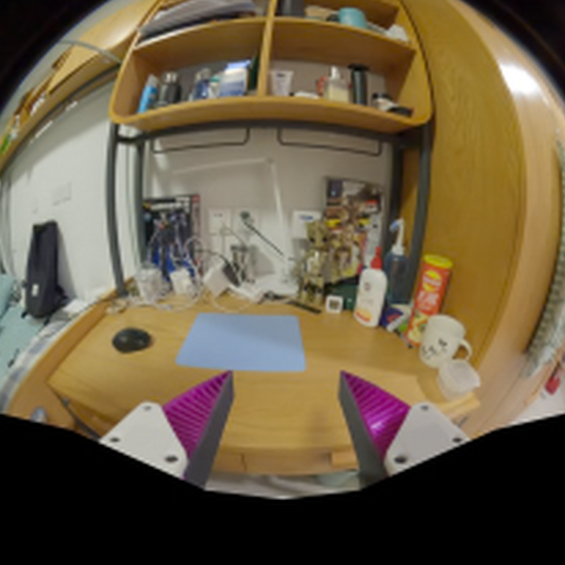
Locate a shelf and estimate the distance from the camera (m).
(x=264, y=108), 0.460 m
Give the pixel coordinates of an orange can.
(x=431, y=283)
